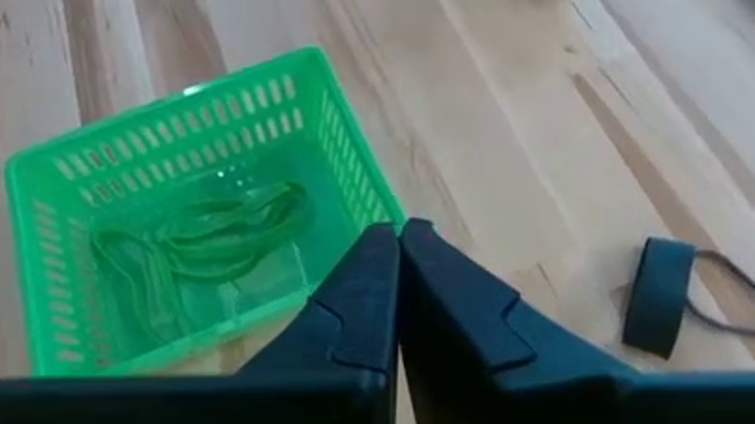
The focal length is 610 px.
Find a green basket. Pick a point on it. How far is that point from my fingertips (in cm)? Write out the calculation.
Where the fingertips would meet: pixel (404, 247), depth ≈ 10.9 cm
Green basket: pixel (260, 126), depth ≈ 31.2 cm
Ahead = object depth - fingertip depth = 31.2 - 10.9 = 20.3 cm
Right of the fingertips ≈ -5.4 cm
Down from the fingertips ≈ -2.7 cm
Distance = √(ahead² + right² + down²) = √(20.3² + (-5.4)² + (-2.7)²) = 21.2 cm
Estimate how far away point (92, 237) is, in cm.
30.2
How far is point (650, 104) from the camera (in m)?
0.33
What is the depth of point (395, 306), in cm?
7.3
